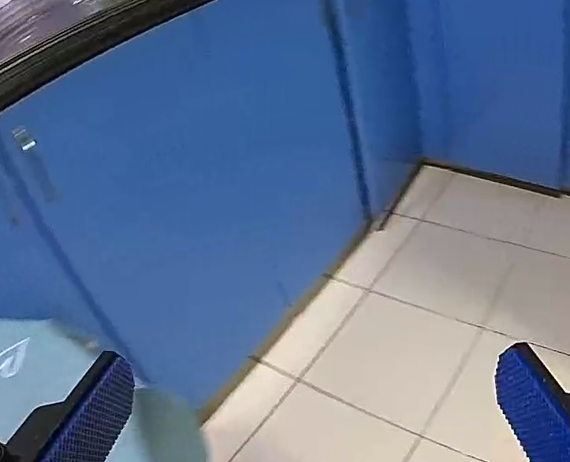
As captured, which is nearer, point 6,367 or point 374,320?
point 6,367

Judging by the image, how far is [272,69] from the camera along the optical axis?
88.8 centimetres

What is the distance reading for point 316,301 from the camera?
3.893ft

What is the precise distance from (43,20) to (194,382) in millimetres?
728

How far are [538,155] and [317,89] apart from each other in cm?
68.7

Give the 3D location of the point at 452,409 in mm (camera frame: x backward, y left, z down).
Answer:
(-864, -322, 353)

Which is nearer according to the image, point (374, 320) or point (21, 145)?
point (21, 145)

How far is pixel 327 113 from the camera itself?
3.464 ft

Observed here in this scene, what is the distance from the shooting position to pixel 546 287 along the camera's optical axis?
1034mm

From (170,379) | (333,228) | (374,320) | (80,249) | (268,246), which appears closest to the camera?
(80,249)

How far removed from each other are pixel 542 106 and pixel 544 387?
50.00 inches

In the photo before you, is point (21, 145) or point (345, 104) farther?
point (345, 104)

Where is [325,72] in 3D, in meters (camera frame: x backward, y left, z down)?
(-1.019, -0.087, -0.346)

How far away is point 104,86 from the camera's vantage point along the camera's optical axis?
631mm

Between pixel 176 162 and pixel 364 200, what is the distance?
638 mm

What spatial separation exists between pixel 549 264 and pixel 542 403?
1.169 m

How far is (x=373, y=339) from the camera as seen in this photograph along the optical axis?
3.454 feet

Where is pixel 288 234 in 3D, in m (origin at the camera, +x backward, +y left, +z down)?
(-1.051, -0.007, 0.007)

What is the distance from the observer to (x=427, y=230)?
4.257 ft

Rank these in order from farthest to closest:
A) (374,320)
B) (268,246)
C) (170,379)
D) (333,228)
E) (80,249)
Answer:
(333,228)
(374,320)
(268,246)
(170,379)
(80,249)

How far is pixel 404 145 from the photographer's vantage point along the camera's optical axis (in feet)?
4.513

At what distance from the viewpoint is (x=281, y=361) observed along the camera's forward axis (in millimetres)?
1066

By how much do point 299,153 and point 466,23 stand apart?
594mm
